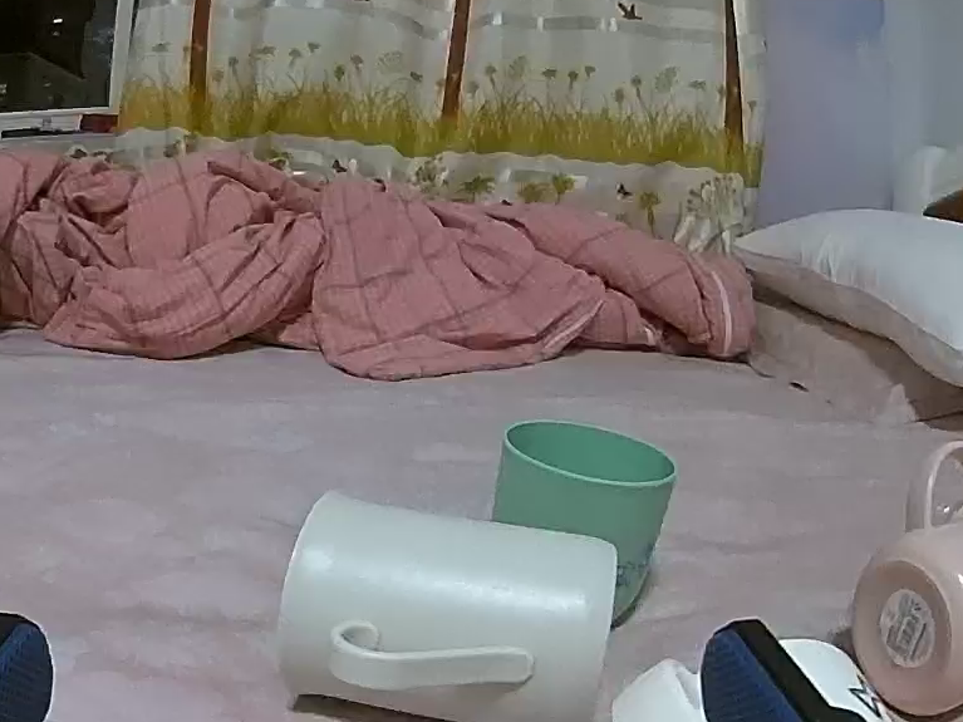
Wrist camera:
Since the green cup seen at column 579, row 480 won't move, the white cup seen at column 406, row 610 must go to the right in the image to meet it.
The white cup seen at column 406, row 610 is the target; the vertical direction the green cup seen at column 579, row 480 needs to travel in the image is down.
